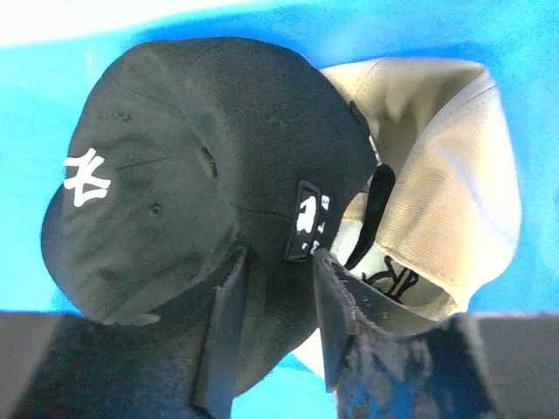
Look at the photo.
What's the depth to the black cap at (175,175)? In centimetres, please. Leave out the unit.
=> 19.1
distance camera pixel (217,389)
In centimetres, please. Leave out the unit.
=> 6.1
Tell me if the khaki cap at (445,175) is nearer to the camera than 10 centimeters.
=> nope
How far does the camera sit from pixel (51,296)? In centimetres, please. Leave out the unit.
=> 30.7
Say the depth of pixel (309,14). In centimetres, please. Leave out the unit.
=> 15.1
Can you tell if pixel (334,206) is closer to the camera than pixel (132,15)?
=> yep
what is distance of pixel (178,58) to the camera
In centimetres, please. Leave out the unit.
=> 13.3
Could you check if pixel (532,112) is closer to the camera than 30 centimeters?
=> yep
